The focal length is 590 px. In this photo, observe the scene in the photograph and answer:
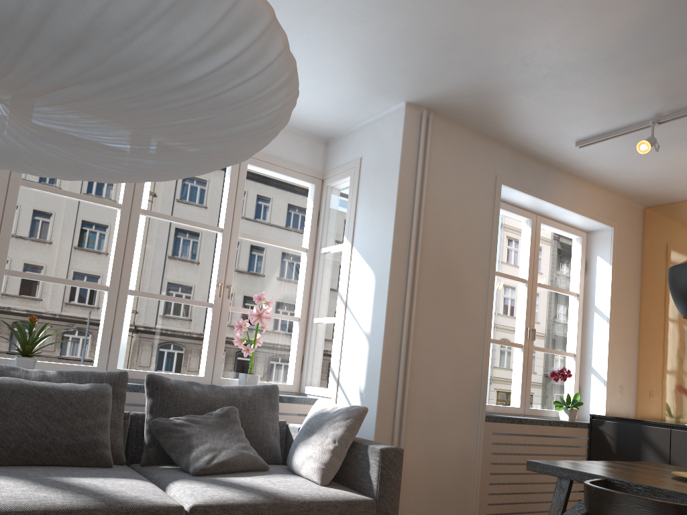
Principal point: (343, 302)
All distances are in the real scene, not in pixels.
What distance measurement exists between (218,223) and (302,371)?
51.2 metres

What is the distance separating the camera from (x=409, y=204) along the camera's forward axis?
3.85 m

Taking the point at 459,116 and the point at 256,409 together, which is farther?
the point at 459,116

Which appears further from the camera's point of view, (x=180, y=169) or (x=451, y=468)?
(x=451, y=468)

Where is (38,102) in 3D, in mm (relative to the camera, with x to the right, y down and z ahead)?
(-609, -398, 1185)

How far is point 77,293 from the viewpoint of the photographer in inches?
2083

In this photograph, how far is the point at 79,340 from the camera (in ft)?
172

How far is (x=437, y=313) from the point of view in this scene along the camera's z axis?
155 inches

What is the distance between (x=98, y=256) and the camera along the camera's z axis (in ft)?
176

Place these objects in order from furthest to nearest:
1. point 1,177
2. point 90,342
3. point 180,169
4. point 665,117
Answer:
point 90,342
point 665,117
point 1,177
point 180,169

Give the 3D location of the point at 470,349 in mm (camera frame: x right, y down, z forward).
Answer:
(878, 329, 4097)

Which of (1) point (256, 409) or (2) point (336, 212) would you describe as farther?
(2) point (336, 212)

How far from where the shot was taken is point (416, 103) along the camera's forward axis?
3878mm

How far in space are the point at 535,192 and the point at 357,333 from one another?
1.85 m

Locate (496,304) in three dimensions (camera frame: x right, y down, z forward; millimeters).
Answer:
(12634, 166, 48894)

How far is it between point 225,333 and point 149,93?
3.04 m

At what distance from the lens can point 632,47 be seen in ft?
9.95

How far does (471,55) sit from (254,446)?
2.49 meters

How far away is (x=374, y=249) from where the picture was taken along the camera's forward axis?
391cm

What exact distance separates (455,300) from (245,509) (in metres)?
2.13

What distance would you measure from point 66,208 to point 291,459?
56526 mm

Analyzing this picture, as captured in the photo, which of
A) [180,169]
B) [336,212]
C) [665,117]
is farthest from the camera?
[336,212]

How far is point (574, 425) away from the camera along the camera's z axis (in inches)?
185
